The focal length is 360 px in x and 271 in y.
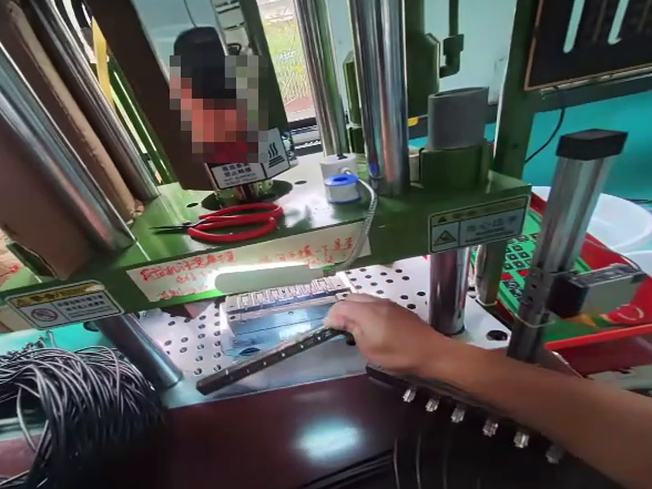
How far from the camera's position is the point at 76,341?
544mm

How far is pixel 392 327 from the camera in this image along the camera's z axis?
325mm

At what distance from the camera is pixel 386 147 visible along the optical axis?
0.998 ft

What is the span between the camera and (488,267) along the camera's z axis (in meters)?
0.459

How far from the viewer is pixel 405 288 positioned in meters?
0.549

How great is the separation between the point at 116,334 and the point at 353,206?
0.309 metres

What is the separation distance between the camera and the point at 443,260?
0.388m

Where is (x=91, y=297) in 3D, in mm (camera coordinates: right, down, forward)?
(-200, 60, 274)

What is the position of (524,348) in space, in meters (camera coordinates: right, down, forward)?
(0.191, 0.136, 0.385)

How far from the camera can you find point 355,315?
1.159ft

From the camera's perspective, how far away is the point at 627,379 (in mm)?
507

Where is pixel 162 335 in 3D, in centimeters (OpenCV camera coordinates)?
(-24.4, 18.1, 49.4)

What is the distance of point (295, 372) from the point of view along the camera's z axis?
41.8 centimetres
